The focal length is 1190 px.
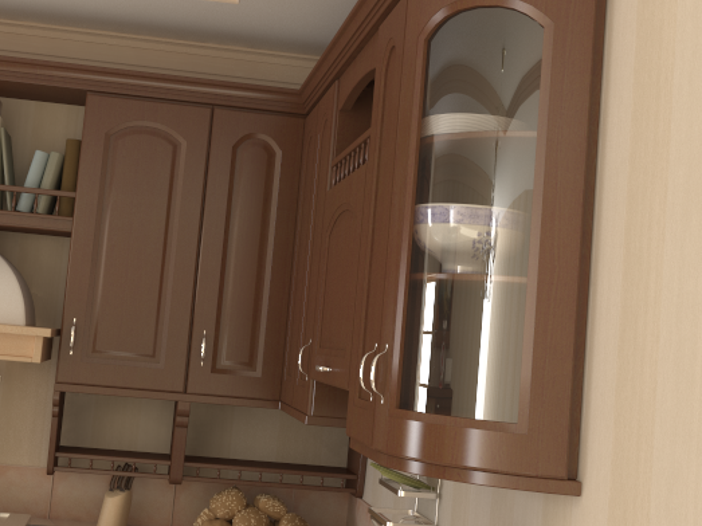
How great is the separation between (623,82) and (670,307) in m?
0.45

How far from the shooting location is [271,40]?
13.0ft

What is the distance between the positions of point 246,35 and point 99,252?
34.3 inches

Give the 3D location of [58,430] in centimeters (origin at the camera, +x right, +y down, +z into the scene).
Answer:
(-93, 53, 378)

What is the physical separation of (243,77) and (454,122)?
204cm

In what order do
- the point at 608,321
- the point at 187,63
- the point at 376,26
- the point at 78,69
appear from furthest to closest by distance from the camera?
the point at 187,63, the point at 78,69, the point at 376,26, the point at 608,321

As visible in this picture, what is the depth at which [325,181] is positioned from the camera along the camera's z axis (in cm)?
325

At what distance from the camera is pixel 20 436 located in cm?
393

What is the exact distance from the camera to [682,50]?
1807 mm

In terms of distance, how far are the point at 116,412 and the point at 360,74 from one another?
165cm

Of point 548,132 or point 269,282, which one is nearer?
point 548,132

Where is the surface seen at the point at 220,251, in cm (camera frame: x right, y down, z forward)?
(-41, -4, 377)

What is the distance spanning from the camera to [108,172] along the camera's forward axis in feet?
12.2

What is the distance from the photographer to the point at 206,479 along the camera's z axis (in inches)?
150

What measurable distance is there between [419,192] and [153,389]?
1738mm

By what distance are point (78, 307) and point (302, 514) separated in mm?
1056

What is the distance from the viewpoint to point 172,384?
3.72m

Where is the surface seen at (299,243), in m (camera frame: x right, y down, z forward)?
(-0.16, -0.06, 3.74)

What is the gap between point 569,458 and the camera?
2.07 meters

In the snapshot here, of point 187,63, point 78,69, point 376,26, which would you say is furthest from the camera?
point 187,63

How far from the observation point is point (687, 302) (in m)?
1.72

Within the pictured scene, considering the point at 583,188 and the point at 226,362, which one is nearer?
the point at 583,188
